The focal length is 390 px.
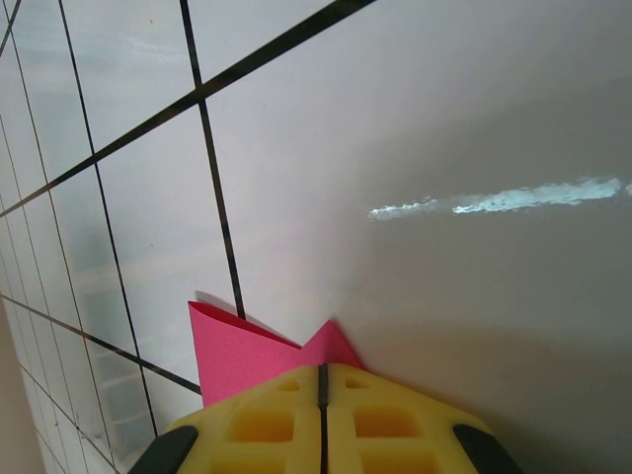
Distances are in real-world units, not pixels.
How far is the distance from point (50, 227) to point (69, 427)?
222 millimetres

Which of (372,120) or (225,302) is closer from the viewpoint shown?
(372,120)

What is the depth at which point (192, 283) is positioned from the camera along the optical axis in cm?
13.6

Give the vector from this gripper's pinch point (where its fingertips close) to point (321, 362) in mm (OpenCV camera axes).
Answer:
(-1, -5, 2)

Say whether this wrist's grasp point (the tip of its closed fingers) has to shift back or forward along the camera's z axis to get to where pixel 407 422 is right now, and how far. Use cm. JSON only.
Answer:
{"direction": "back", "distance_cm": 2.4}

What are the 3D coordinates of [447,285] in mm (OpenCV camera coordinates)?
(23, 8, 69)

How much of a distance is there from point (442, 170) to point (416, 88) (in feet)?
0.048

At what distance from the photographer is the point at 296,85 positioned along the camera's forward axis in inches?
3.32

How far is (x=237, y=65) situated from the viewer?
0.097 metres

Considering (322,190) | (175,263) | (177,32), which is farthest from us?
(175,263)

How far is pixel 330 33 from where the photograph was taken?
0.076 m

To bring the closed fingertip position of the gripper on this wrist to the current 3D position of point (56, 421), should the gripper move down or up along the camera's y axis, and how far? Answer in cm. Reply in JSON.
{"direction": "down", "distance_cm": 16.1}

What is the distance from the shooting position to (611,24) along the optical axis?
0.154 feet

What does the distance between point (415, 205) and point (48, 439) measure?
61.8 centimetres

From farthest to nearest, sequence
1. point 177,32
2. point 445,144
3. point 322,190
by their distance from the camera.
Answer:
point 177,32, point 322,190, point 445,144

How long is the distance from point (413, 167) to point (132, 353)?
182 millimetres

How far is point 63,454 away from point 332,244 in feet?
1.671

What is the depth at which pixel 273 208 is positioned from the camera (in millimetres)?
98

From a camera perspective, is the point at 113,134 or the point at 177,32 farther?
the point at 113,134

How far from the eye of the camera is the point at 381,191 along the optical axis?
0.075 metres

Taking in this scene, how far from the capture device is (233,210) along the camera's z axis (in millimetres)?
110

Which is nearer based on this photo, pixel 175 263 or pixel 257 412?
pixel 257 412

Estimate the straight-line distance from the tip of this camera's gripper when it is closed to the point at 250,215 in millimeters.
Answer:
47

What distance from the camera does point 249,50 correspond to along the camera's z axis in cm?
9.3

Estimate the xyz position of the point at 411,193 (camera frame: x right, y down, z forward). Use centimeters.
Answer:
(1.7, -0.9, 7.0)

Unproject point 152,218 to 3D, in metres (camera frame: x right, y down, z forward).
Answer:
(-0.062, -0.009, 0.149)

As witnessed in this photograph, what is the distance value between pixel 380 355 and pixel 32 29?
0.250 metres
